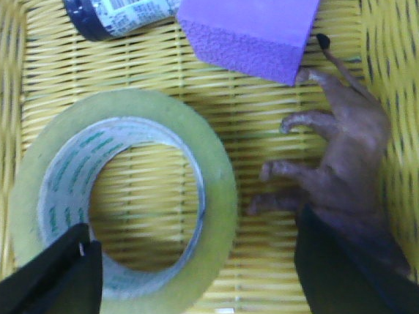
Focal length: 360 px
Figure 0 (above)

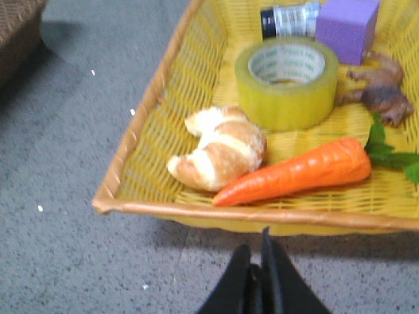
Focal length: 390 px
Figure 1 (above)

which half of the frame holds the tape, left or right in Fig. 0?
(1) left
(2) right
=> (1)
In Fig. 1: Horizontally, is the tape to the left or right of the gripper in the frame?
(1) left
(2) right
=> (2)
